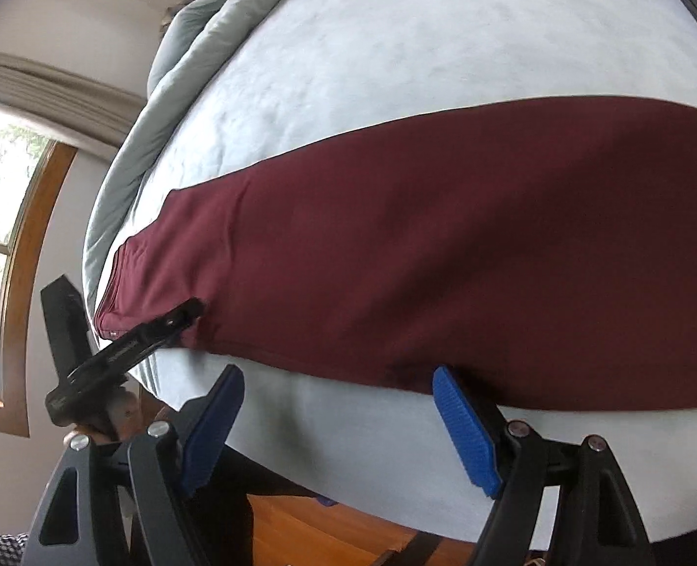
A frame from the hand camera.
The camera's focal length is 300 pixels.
From the lens, point [252, 409] is about 0.220 meters away.
The distance of point [252, 409] from point [235, 205] is about 0.179 meters.
The camera depth at point [553, 317] is 0.110 meters.
The distance from the camera to point [503, 436] is 0.070 meters.
Point [235, 205] lies at roughly 0.256 meters from the camera.
